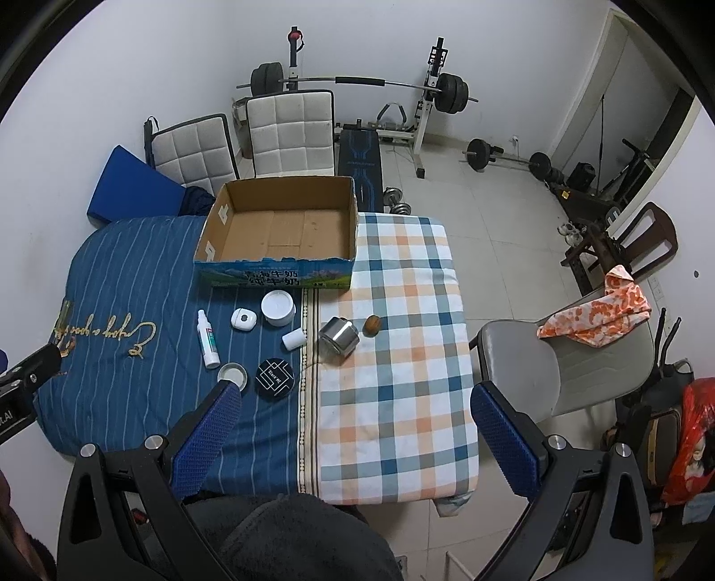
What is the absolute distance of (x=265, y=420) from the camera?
0.45 metres

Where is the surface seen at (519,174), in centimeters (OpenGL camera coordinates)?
(158.0, 125.0, -210.5)

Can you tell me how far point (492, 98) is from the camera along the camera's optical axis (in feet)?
5.33

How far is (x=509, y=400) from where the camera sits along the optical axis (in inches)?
29.92

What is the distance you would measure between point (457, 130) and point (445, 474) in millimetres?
2534

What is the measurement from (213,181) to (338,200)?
747 mm

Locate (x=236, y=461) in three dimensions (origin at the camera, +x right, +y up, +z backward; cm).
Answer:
(-21.5, -28.4, -40.6)

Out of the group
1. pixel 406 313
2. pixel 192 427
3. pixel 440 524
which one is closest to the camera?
pixel 192 427

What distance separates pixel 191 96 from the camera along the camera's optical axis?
0.96 metres

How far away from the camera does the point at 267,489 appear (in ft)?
1.28

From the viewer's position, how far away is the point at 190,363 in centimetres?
48.6

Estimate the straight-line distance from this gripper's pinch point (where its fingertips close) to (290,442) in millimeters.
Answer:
390

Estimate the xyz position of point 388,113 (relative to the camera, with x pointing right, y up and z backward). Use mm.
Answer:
(258, 1521, -1809)

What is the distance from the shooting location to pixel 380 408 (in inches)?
18.86

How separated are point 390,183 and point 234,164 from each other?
1.13 metres

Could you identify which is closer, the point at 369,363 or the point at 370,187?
the point at 369,363

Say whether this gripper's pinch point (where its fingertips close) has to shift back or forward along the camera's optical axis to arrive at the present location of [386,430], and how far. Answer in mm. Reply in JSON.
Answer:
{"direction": "forward", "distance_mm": 332}

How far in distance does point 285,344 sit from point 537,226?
2141mm

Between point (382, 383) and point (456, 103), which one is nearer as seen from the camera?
point (382, 383)

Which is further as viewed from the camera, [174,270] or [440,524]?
[440,524]

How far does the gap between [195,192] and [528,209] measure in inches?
91.31

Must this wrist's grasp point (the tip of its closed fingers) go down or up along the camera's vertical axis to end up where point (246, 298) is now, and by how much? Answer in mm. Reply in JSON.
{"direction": "up", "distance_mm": 48}

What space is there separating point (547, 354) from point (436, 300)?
2.071 feet

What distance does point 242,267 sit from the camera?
19.26 inches

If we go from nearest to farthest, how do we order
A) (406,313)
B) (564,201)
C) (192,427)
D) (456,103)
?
(192,427) → (406,313) → (456,103) → (564,201)

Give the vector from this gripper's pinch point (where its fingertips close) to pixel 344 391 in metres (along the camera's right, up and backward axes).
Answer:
(-0.022, -0.124, -0.361)

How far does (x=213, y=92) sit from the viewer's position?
1.17 m
